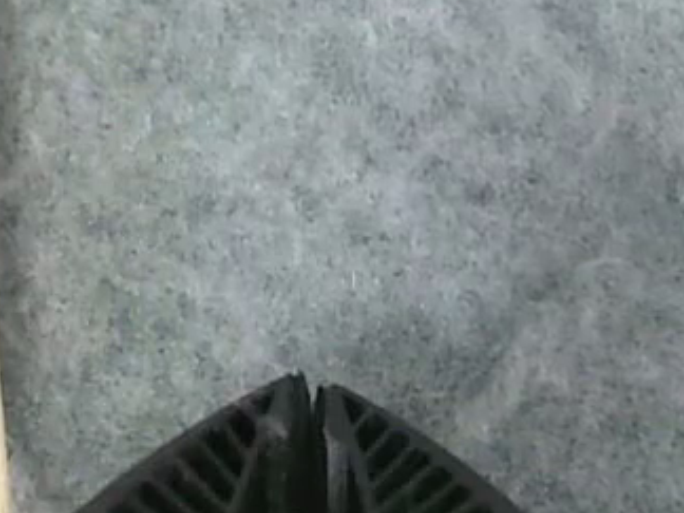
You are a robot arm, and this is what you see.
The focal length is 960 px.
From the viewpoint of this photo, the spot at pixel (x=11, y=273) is 153 mm away.
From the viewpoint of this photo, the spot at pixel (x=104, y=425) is 153 mm away.
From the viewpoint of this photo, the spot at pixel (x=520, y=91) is 182 mm away.
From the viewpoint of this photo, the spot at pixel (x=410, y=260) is 172 mm away.
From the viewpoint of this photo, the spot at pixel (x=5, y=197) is 155 mm away.
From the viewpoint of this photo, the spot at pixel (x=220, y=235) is 164 mm away.
